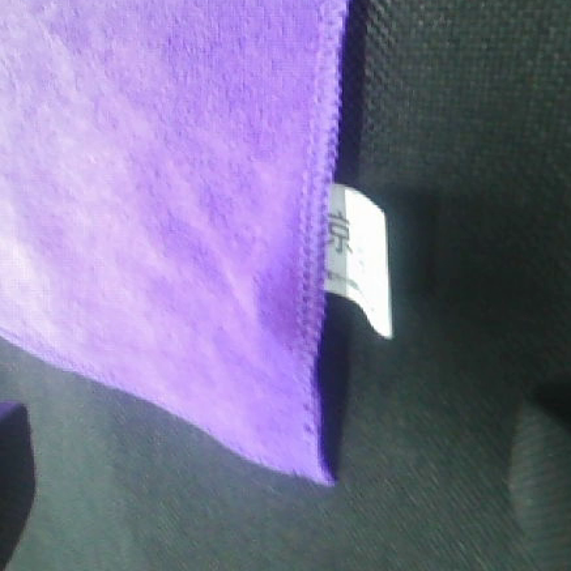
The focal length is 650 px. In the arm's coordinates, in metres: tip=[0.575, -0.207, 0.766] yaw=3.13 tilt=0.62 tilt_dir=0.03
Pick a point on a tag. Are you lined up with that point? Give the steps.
Tag: pixel (362, 260)
Where the gripper would land if lowered straight down: (354, 374)
Gap right in the image ≈ 0.001 m
Gap up in the image ≈ 0.028 m
Image right, in the arm's axes = (cos(yaw), sin(yaw)) = (cos(3.13), sin(3.13)) = (-1.000, 0.012)
Image up, in the arm's axes = (-sin(yaw), cos(yaw)) = (-0.012, -1.000)
Move = gap right · image right + gap up · image up = 0.001 · (-1.000, 0.012) + 0.028 · (-0.012, -1.000) = (-0.001, -0.028) m
New position = tip + move = (0.575, -0.207) + (-0.001, -0.028) = (0.574, -0.235) m
Length of the move = √((-0.001)² + (-0.028)²) = 0.028 m
Lined up (within 0.02 m)? 0.028 ≥ 0.02, so no
